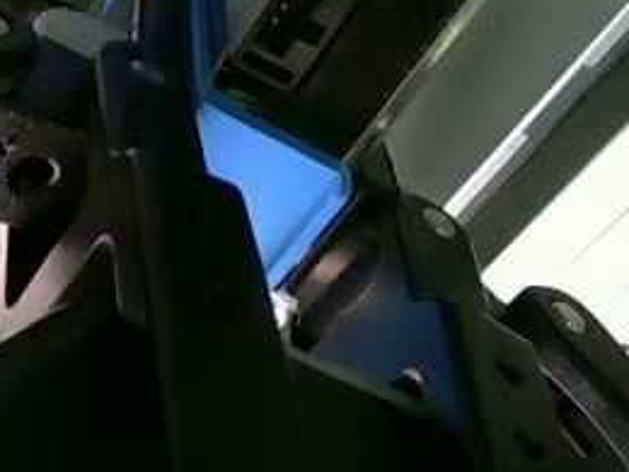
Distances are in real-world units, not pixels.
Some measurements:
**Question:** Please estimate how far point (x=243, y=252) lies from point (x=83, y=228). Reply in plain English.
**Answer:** Measured in 3D, the distance from point (x=243, y=252) to point (x=83, y=228) is 1.8 centimeters.

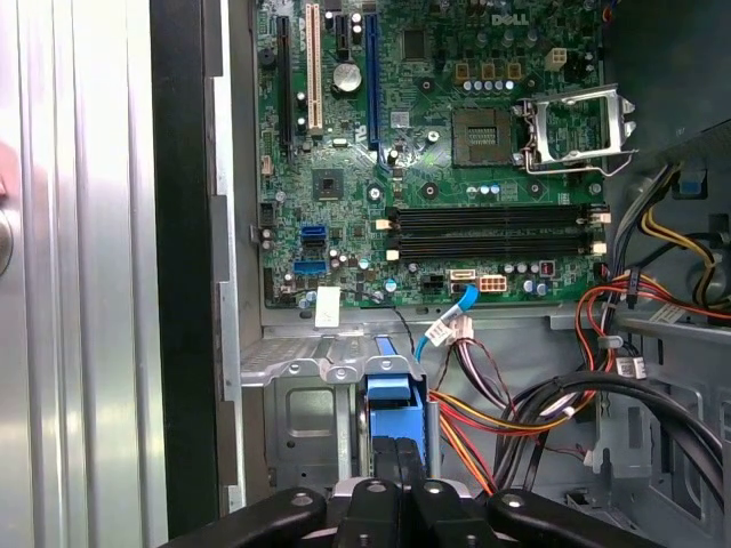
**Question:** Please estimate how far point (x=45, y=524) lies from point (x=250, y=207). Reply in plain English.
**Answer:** Measured in 3D, the distance from point (x=45, y=524) to point (x=250, y=207) is 28.6 centimeters.

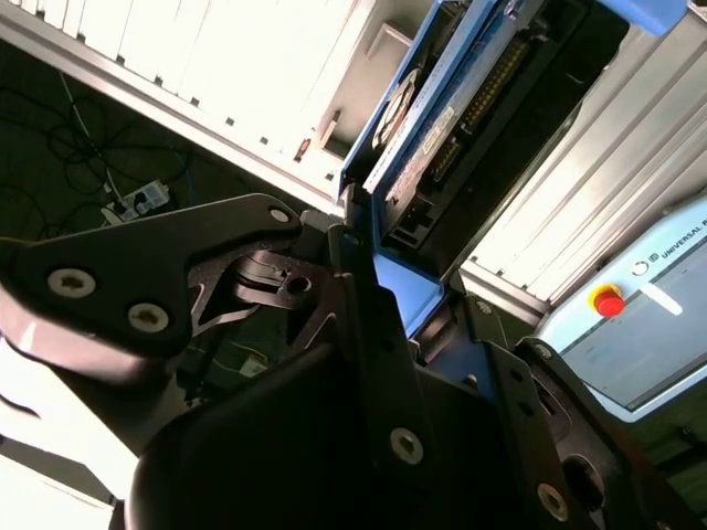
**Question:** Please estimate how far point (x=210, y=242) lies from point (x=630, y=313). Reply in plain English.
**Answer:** Measured in 3D, the distance from point (x=210, y=242) to point (x=630, y=313) is 56.3 centimeters.

